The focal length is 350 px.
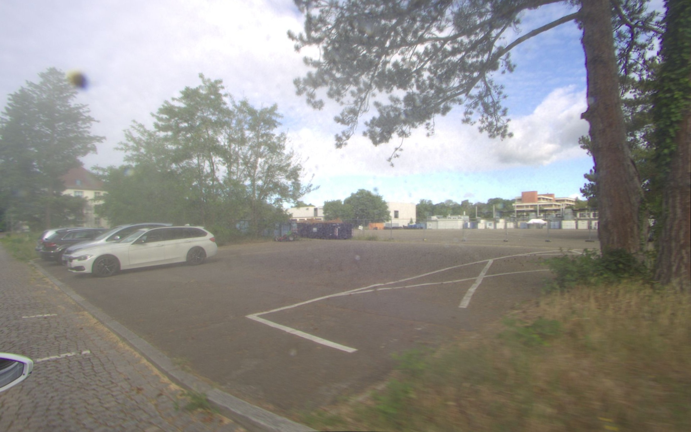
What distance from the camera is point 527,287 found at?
757cm

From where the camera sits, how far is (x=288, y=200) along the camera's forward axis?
26.7 meters

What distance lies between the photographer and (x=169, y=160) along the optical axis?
2066cm

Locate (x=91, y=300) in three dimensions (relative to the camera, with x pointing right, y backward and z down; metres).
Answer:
(-5.50, -7.64, 1.62)

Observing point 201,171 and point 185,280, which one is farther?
point 201,171

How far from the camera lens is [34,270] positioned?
1346 centimetres

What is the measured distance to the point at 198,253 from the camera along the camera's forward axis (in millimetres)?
13040

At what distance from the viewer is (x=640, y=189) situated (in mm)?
6745

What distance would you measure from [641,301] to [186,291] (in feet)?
28.2

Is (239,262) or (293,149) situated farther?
(293,149)

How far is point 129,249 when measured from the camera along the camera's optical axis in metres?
11.4

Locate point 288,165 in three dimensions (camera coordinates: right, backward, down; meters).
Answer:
(-4.13, -25.50, -4.00)

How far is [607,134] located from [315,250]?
12.9 meters

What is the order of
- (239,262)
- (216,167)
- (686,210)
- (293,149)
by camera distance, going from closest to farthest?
(686,210), (239,262), (216,167), (293,149)

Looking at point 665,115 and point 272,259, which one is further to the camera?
point 272,259

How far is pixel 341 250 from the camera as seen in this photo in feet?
56.7

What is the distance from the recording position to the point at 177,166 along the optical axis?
2258 centimetres

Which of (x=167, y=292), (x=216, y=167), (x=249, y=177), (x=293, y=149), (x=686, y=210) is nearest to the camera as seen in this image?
(x=686, y=210)

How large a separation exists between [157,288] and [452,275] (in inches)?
292

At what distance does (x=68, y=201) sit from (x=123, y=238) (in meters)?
67.3

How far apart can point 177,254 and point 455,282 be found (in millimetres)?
9476

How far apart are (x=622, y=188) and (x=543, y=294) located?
254 centimetres

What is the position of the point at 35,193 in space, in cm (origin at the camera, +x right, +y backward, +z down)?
(-5704, -6481, -517)
